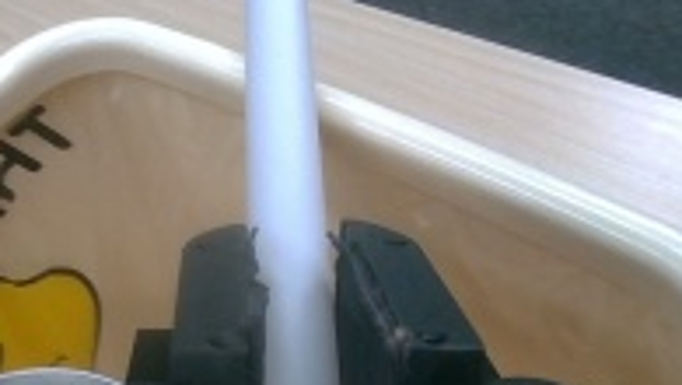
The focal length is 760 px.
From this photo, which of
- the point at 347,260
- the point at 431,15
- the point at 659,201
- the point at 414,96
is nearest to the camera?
the point at 347,260

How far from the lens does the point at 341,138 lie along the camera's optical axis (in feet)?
0.481

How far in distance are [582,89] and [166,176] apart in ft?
0.780

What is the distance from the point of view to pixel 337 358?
95mm

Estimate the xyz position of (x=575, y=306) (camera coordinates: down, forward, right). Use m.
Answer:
(0.020, 0.138, 0.040)

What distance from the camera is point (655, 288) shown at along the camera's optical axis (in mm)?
122

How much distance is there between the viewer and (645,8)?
4.770ft

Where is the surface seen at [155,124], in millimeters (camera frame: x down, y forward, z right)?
(-16, 178, -44)

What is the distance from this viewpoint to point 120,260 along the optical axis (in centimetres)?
20.8

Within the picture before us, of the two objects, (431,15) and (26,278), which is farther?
(431,15)

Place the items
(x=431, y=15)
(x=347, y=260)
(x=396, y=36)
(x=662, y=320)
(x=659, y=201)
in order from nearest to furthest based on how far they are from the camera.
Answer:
(x=347, y=260) → (x=662, y=320) → (x=659, y=201) → (x=396, y=36) → (x=431, y=15)

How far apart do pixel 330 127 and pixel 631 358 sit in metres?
0.065

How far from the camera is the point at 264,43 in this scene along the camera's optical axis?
13.2cm

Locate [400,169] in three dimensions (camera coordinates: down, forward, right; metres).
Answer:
(-0.004, 0.143, 0.010)

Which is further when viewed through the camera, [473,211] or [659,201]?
[659,201]

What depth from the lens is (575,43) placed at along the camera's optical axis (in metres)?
1.405

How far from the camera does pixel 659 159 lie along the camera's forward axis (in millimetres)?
337

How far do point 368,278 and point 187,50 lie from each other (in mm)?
88

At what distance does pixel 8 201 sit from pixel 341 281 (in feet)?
0.356

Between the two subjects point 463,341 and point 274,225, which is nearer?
point 463,341

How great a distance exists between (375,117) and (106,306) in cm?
11.3

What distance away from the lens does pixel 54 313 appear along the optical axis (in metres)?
0.195

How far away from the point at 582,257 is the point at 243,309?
0.226 feet
